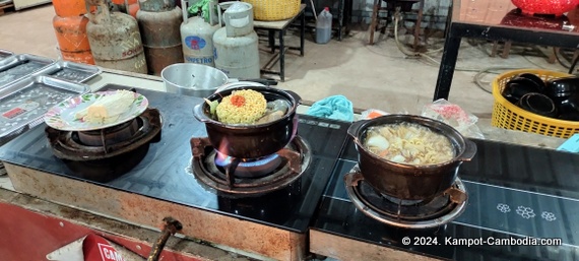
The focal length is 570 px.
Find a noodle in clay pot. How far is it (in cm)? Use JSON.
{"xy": [408, 144], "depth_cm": 112.4}
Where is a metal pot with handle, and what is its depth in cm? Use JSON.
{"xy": [199, 79], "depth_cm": 183.4}
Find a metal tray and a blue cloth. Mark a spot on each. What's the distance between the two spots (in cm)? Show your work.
Metal tray: pixel (70, 71), depth ≈ 183.5 cm
Blue cloth: pixel (333, 109), depth ≈ 155.8 cm
Difference across the image ≈ 83.2 cm
Depth difference = 183.5 - 155.8 = 27.7 cm
Total distance = √(difference across the image² + depth difference²) = √(83.2² + 27.7²) = 87.7 cm
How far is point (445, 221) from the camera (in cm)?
109.1
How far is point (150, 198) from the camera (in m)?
1.16
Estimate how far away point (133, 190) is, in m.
1.18
